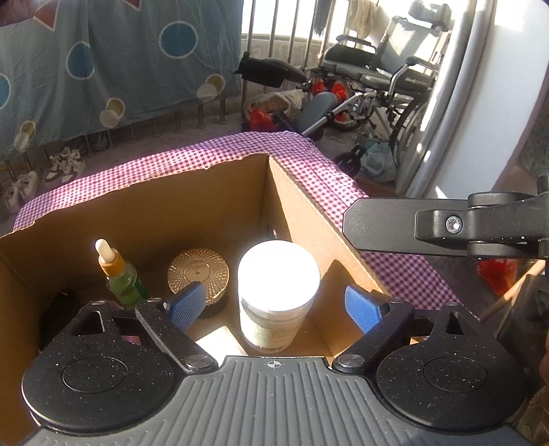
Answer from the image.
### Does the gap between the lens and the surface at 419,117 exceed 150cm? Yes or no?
No

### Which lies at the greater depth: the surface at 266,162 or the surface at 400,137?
The surface at 400,137 is the more distant one.

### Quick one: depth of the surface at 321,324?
I'd say 22.5cm.

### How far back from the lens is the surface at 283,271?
Roughly 15.2cm from the viewpoint.

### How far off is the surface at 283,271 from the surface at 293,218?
About 7.9cm, straight-line.

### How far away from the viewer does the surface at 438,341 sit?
I'd estimate 6.2cm.

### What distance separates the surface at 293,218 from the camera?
About 22.3cm from the camera.

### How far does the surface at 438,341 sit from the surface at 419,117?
roughly 121.3cm

